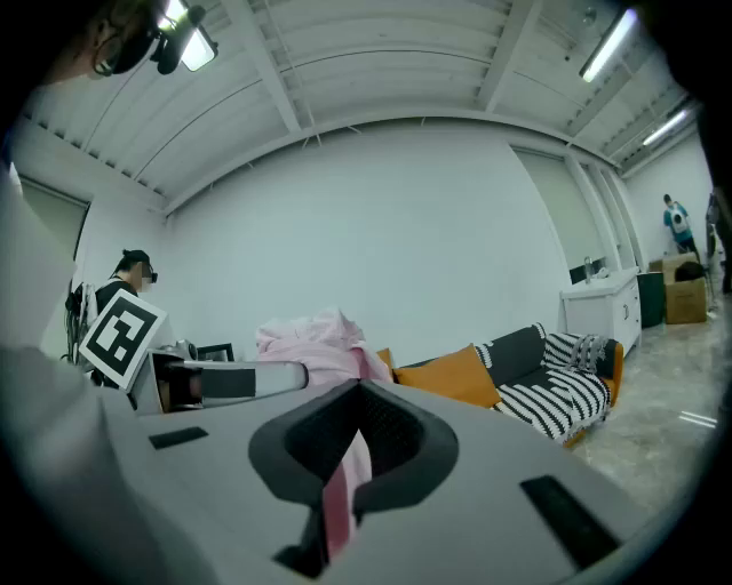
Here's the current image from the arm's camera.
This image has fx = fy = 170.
Input: Please report the distance between the lens and the spot at pixel (294, 386).
Output: About 0.117 m.
Input: Which object has the greater depth, the spot at pixel (245, 309) or the spot at pixel (479, 350)?
Output: The spot at pixel (245, 309), by depth.
Input: I want to know how far the spot at pixel (264, 314) is from the camera.
Output: 1.170 m or so.
Input: The spot at pixel (395, 160) — depth?
Output: Somewhere near 1.204 m.
Input: What's the camera depth reading for the spot at pixel (355, 185)?
Output: Maybe 1.209 m.
Input: Along the viewing direction, how far away is the spot at pixel (373, 158)?
Output: I'd say 1.222 m.
Input: Checking: how far is the spot at pixel (373, 158) from the spot at pixel (395, 160)?
Output: Close to 0.182 m.
